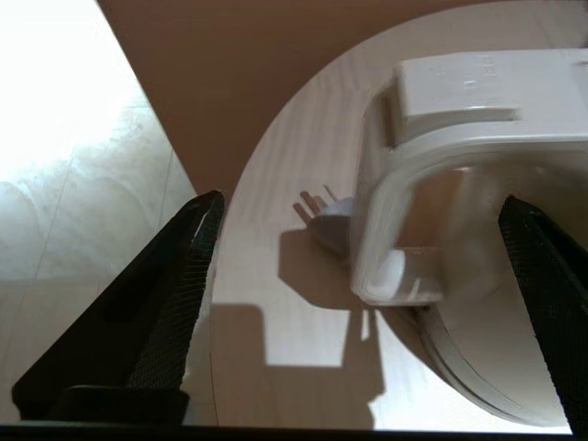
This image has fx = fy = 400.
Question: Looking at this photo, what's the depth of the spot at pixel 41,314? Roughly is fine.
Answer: Roughly 1218 mm

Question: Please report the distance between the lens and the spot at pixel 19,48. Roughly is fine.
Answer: Roughly 1808 mm

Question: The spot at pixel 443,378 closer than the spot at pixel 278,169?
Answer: Yes

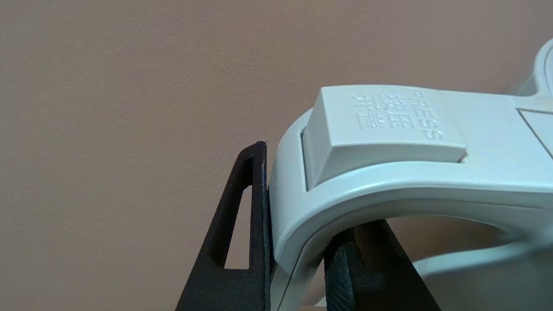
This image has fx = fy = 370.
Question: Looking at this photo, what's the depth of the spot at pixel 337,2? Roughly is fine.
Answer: Roughly 275 mm

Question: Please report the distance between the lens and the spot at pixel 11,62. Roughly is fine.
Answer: Roughly 228 mm

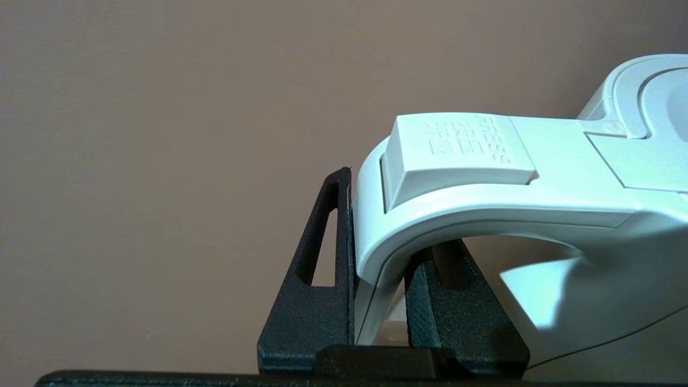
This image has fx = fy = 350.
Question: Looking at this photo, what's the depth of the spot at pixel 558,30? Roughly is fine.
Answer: Roughly 384 mm

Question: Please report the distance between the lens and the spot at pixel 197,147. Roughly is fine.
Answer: Roughly 312 mm

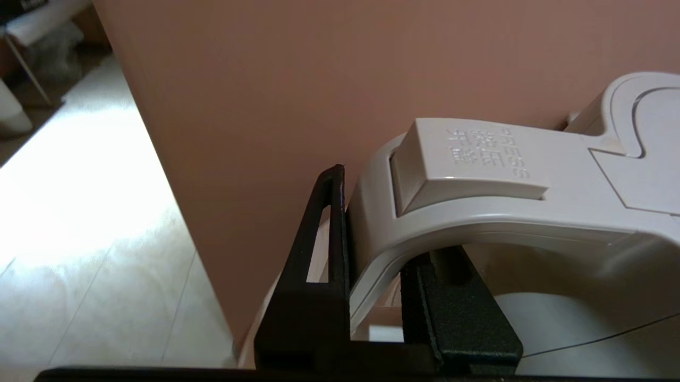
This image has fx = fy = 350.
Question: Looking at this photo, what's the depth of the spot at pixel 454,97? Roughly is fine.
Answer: Roughly 407 mm

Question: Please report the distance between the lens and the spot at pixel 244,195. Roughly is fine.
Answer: Roughly 495 mm

